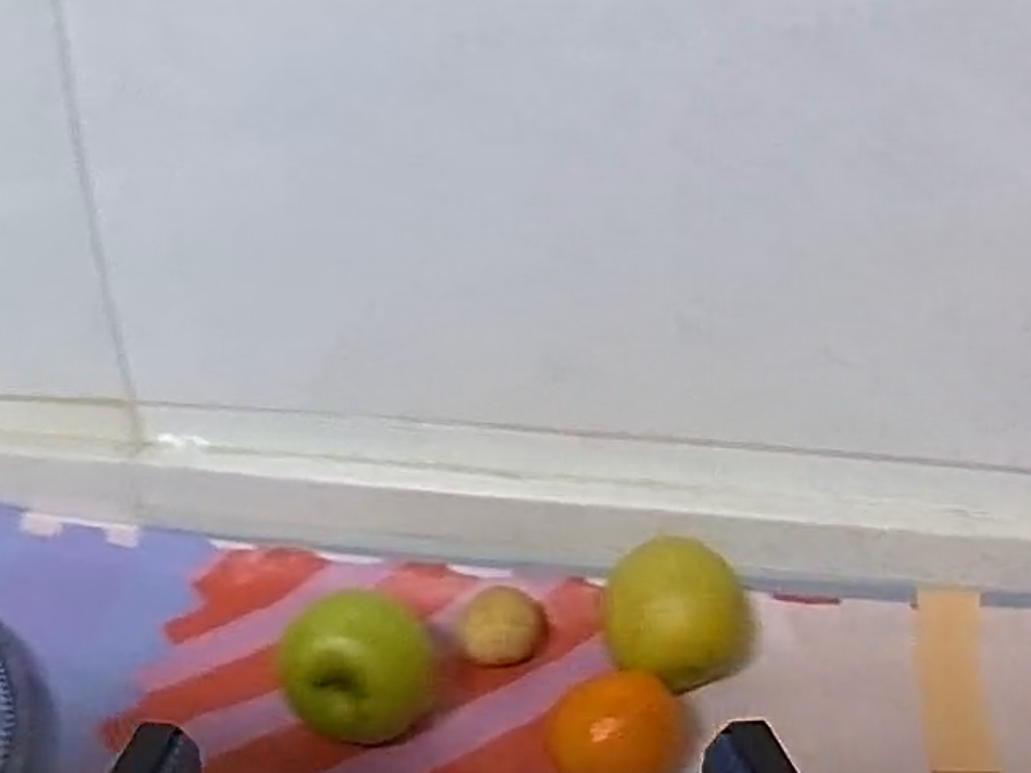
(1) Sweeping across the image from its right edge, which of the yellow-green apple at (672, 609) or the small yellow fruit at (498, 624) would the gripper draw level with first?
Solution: the yellow-green apple
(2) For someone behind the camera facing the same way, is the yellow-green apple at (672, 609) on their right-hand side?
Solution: yes
